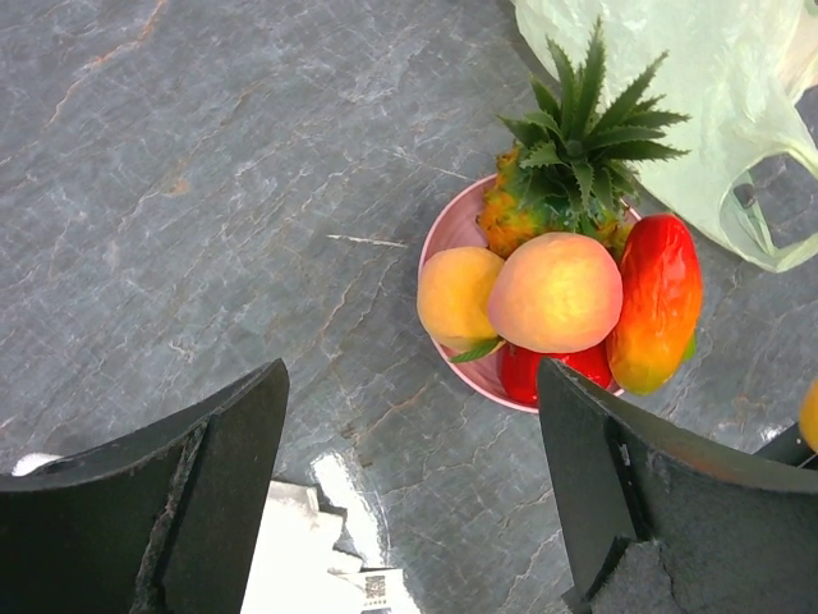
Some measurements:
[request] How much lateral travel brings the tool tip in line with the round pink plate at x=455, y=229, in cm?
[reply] Right 3.4 cm
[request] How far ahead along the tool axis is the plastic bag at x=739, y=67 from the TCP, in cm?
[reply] Approx. 33.3 cm
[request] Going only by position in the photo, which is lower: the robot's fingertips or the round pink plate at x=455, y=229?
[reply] The robot's fingertips
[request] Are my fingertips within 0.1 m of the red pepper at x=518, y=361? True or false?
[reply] False
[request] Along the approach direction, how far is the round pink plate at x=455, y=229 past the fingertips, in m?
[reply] Approx. 0.228 m
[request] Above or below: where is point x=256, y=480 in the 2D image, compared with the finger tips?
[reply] Below
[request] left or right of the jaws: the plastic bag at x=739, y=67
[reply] Right
